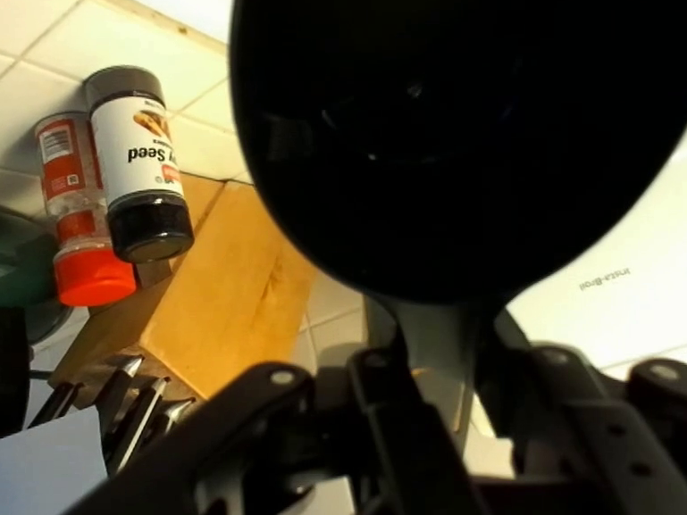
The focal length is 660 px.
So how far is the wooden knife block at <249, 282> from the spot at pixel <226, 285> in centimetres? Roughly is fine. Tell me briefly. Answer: Straight line: 3cm.
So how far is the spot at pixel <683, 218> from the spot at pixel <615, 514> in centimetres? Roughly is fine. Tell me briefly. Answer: Straight line: 37cm.
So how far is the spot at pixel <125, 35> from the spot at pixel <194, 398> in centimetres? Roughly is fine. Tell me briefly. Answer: Straight line: 23cm.
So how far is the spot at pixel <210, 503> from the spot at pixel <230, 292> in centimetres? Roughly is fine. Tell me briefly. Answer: Straight line: 41cm.
